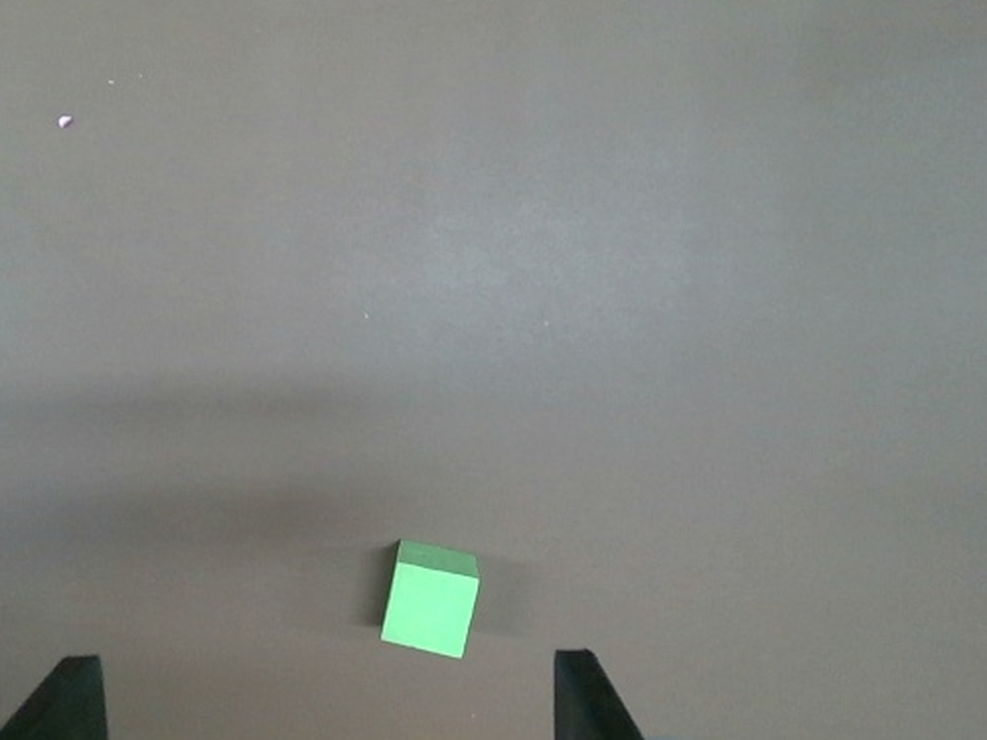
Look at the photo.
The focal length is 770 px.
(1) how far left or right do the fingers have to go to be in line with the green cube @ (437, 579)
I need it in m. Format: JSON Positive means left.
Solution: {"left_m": -0.054}
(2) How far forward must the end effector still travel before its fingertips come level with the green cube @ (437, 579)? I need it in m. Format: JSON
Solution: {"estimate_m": 0.368}
